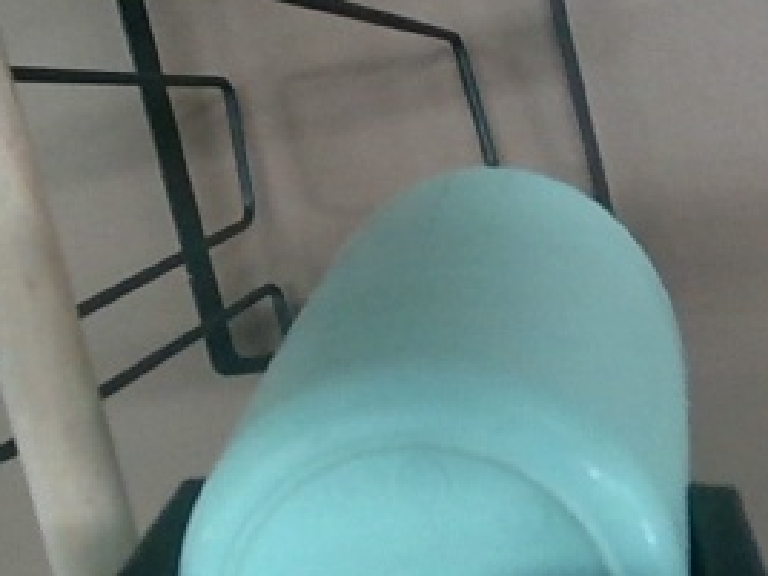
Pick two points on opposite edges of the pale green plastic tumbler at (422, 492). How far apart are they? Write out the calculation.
Physical span ≈ 5.2 cm
Edge pixels: (204, 492), (683, 492)
Apparent span = 683 - 204 = 479 px
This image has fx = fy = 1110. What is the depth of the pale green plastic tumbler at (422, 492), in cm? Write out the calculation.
Distance from the camera = focal length * physical span / apparent span = 1110 * 5.2 / 479 = 12.1 cm
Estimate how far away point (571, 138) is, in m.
0.33
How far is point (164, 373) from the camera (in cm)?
36.0
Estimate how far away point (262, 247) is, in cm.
34.8
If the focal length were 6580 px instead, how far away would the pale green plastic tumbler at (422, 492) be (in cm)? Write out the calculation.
Distance from the camera = focal length * physical span / apparent span = 6580 * 5.2 / 479 = 71.4 cm
